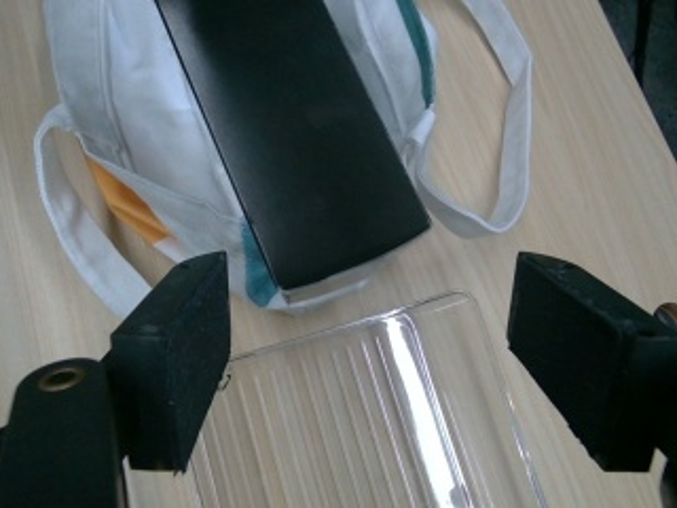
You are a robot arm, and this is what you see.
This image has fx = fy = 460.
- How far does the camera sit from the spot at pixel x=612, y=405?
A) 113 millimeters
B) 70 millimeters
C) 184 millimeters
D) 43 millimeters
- B) 70 millimeters
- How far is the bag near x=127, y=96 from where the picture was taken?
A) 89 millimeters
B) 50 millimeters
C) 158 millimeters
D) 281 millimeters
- D) 281 millimeters
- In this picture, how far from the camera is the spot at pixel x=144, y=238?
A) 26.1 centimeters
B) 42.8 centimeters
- A) 26.1 centimeters
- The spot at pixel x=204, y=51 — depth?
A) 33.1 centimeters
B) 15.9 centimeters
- B) 15.9 centimeters
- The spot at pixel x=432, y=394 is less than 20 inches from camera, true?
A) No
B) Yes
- B) Yes
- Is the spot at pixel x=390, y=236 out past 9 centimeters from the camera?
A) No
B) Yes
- B) Yes
